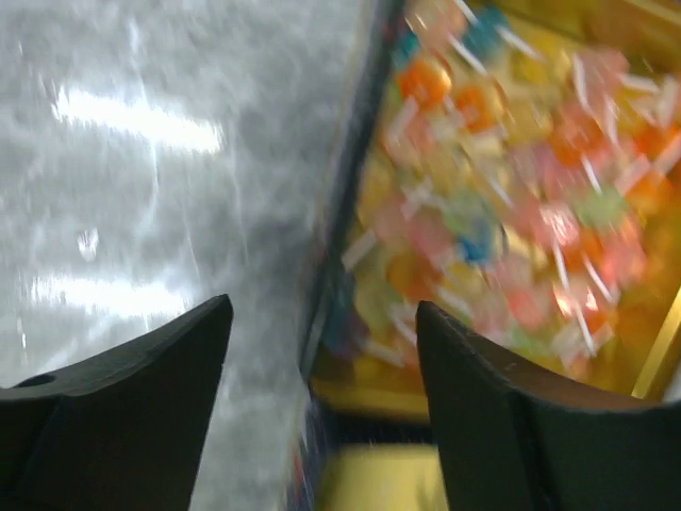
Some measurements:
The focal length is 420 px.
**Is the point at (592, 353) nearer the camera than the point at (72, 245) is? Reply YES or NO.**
NO

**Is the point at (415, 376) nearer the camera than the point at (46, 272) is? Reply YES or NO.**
NO

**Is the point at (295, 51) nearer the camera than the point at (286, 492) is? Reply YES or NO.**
YES

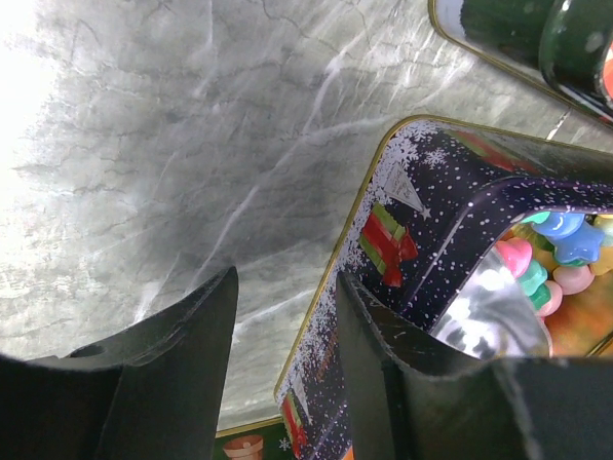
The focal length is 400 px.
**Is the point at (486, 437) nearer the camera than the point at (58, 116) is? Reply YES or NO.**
YES

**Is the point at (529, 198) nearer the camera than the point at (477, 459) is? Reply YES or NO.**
NO

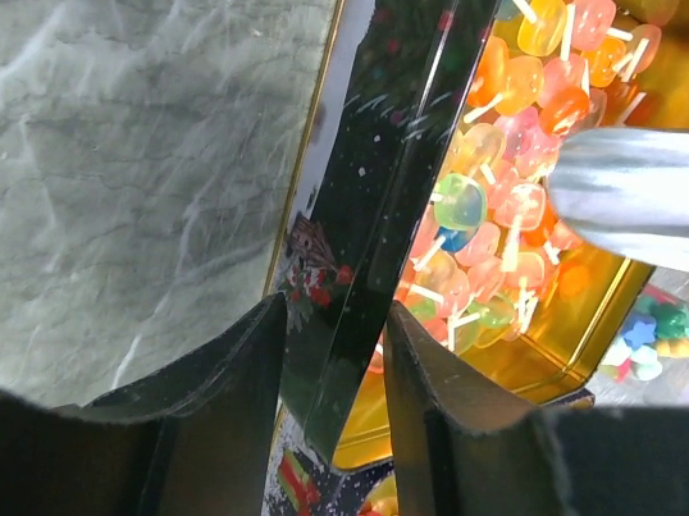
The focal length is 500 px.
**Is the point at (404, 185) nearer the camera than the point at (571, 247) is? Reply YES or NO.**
YES

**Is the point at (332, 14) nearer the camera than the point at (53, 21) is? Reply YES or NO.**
NO

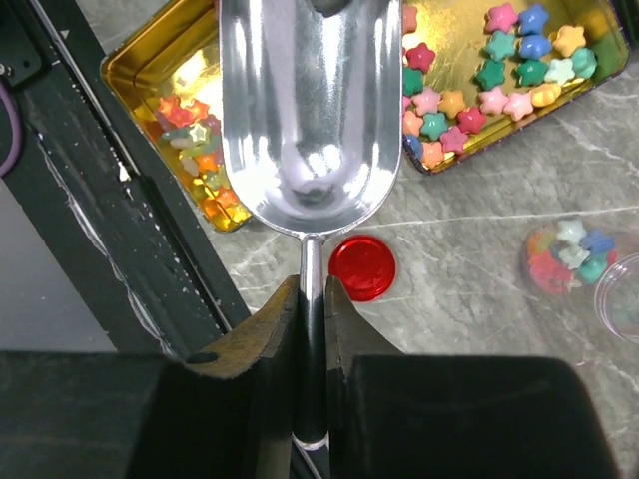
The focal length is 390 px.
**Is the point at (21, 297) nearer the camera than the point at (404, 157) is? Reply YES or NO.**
NO

